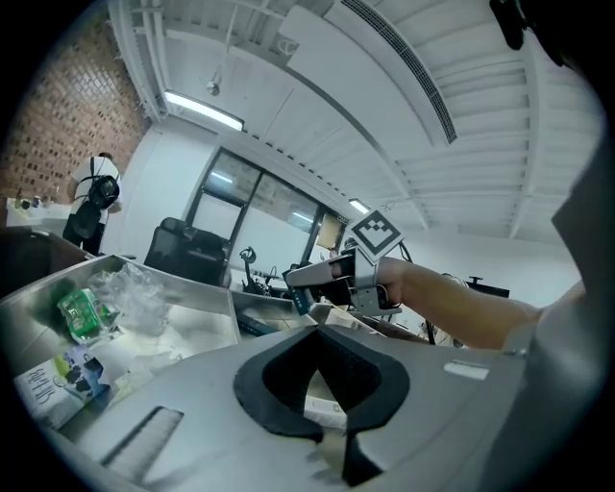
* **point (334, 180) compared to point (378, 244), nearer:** point (378, 244)
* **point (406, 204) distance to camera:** 2491 millimetres
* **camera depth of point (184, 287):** 278 millimetres
